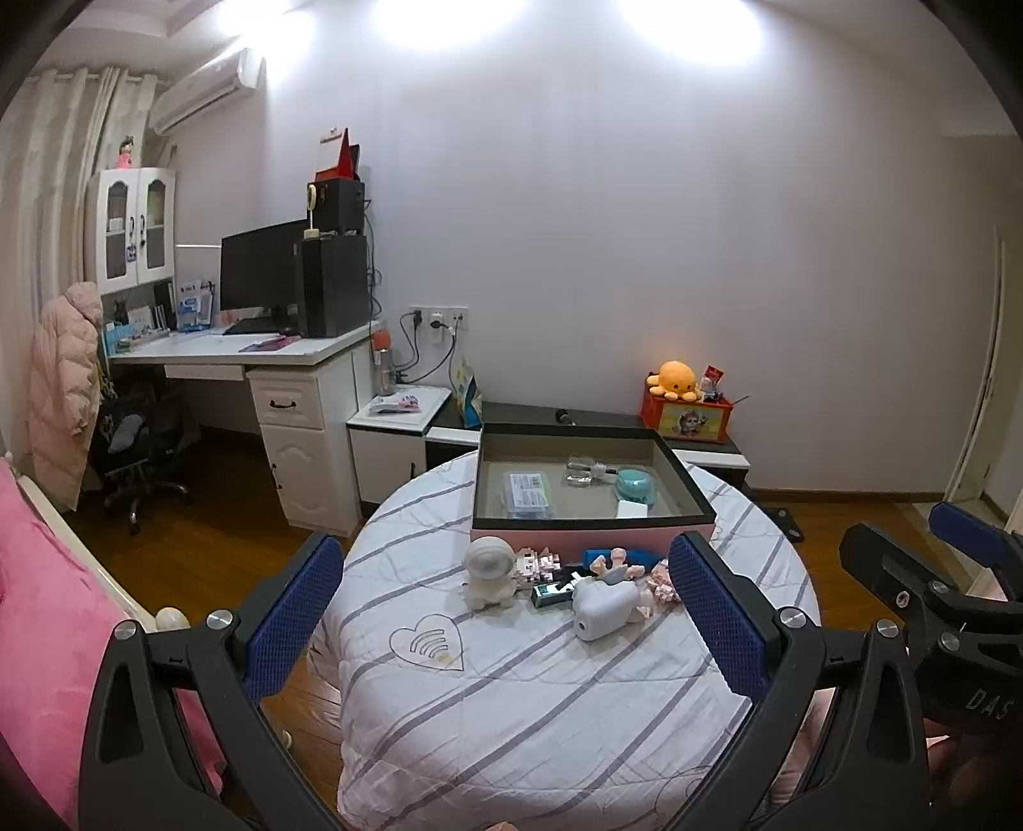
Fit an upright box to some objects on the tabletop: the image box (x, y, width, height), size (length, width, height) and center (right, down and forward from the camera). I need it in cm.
1. white astronaut figurine: [464, 537, 54, 73], [4.8, 3.2, 5.8], [-1.9, 15.0, 34.7] cm

